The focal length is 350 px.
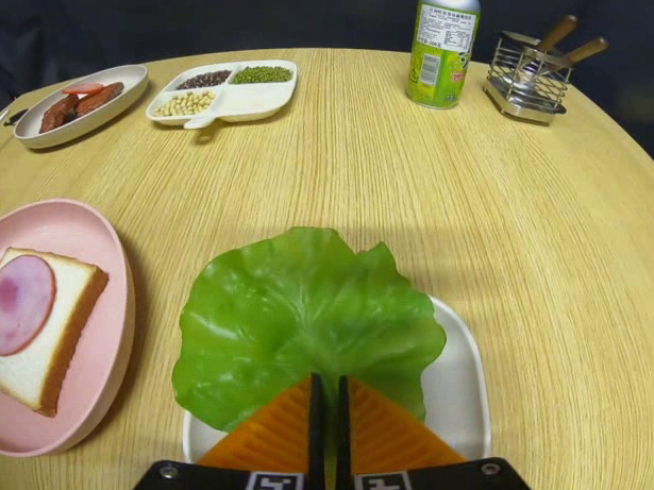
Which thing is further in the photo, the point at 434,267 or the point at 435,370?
the point at 434,267

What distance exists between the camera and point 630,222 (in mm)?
230

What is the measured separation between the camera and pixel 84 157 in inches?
11.37

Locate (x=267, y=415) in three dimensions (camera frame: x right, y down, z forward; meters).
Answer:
(-0.021, 0.069, 0.108)

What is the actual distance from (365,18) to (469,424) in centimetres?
65.3

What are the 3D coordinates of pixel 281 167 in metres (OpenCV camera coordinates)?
(-0.036, -0.071, 0.269)

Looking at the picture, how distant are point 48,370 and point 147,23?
2.377 feet

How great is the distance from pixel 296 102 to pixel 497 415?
364 mm

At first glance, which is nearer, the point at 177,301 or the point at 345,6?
the point at 177,301

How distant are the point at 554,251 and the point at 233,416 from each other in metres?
0.231

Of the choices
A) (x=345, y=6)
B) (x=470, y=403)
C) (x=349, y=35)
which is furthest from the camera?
(x=349, y=35)

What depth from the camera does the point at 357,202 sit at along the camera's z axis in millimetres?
242

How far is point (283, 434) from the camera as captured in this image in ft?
0.317

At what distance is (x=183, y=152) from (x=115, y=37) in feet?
1.895

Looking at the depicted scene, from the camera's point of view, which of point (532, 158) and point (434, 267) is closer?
point (434, 267)

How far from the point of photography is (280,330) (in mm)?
153

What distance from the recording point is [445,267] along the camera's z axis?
0.668 ft

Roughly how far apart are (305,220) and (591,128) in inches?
16.70

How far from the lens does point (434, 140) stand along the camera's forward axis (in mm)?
298

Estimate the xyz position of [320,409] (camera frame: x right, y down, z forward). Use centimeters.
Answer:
(-0.3, 7.0, 11.6)

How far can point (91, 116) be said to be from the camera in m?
0.292

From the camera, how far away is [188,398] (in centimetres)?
13.1

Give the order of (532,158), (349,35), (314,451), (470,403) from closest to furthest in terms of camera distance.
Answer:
(314,451)
(470,403)
(532,158)
(349,35)
